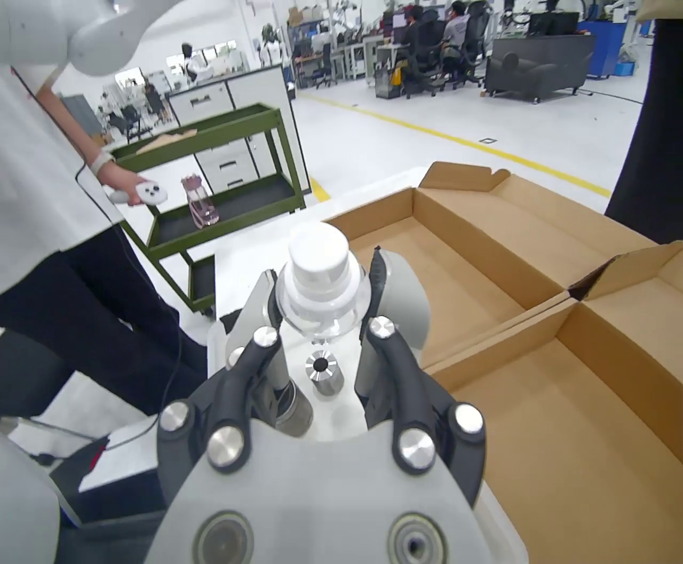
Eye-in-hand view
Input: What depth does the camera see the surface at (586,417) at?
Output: 23 cm
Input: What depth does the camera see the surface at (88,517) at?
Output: 51 cm
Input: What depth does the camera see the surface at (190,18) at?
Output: 424 cm
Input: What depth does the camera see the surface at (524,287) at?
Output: 32 cm
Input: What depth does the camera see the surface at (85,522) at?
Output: 51 cm
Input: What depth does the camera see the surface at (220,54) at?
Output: 462 cm
